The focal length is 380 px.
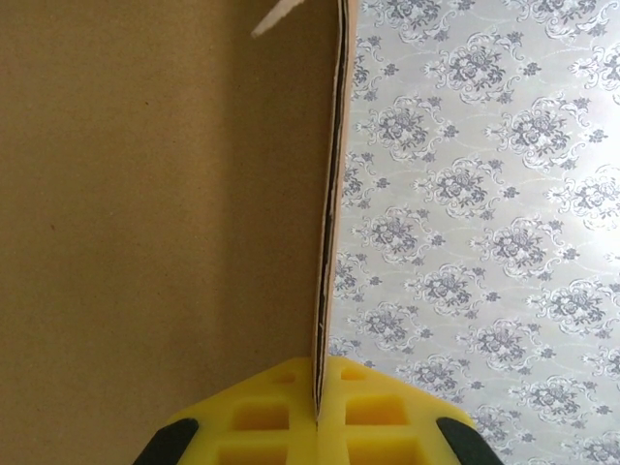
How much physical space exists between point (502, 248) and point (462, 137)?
12.5cm

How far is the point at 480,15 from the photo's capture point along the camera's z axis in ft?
1.147

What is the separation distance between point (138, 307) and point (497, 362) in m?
0.419

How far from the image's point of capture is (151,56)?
0.409 feet

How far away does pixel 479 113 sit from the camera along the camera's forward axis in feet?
1.221

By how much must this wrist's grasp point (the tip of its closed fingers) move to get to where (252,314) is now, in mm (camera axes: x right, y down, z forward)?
(-21, -7, 38)

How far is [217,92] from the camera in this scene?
4.91 inches

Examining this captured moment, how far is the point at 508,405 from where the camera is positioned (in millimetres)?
445

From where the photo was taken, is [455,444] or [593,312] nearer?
[455,444]

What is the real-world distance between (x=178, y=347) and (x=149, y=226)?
0.048 metres

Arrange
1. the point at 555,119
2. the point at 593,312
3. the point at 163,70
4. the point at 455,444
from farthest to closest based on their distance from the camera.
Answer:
the point at 593,312 > the point at 555,119 > the point at 163,70 > the point at 455,444

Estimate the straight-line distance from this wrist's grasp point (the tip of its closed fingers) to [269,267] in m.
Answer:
0.044

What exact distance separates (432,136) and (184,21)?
0.318 m

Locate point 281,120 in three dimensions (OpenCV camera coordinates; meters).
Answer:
(-0.009, -0.035, 0.119)

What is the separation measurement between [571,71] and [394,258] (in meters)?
0.245

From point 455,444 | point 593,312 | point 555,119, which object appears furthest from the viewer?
point 593,312

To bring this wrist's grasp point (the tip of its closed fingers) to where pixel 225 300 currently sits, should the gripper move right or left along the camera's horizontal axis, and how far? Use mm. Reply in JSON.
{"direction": "left", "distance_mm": 32}

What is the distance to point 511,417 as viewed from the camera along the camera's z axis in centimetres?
44.8

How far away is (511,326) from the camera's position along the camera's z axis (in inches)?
16.52

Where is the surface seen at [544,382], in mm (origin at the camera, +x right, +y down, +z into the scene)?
(265, 170, 425)

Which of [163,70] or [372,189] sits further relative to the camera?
[372,189]

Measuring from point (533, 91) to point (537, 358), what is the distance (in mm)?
287

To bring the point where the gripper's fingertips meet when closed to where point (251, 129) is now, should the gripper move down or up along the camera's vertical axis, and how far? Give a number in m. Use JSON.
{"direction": "up", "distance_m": 0.070}

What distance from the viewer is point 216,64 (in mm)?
122

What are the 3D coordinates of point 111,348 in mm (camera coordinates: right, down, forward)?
(-85, 49, 160)

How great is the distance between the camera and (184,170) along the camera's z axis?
13.3 cm

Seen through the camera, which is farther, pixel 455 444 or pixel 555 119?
pixel 555 119
